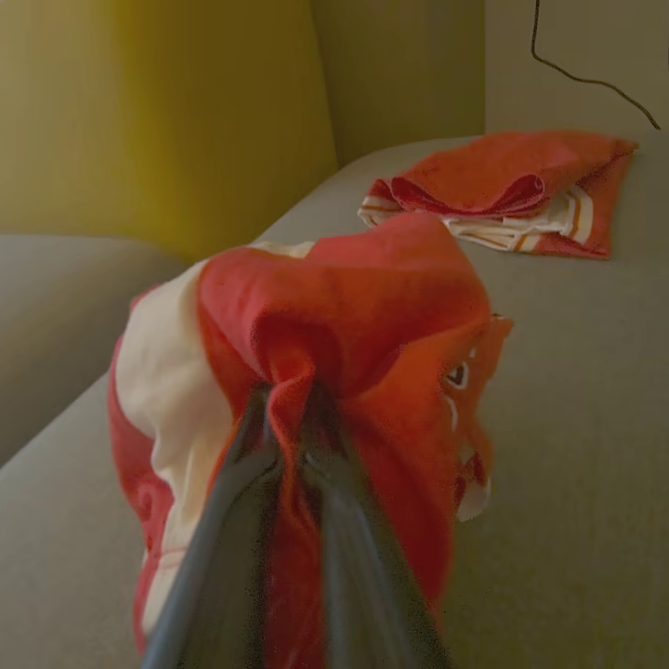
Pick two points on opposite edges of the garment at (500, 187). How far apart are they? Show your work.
True size ≈ 17.8 cm
Edge pixels: (389, 178), (617, 197)
Size in pixels = √((617 − 389)² + (197 − 178)²) = 229 px
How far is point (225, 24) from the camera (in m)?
0.555
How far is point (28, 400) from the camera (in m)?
0.476
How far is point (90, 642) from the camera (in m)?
0.189
